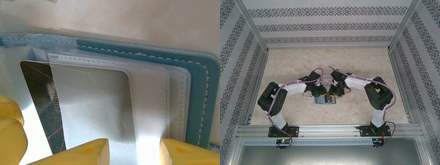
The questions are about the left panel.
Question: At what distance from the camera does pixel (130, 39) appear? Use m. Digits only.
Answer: 0.082

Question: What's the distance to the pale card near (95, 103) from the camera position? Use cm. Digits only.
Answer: 9.9

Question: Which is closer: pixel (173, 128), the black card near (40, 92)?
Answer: pixel (173, 128)

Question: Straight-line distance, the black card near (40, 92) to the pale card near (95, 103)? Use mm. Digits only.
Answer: 33

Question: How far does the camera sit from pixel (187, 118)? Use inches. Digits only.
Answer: 3.4

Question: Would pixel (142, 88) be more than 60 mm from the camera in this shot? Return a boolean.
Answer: true

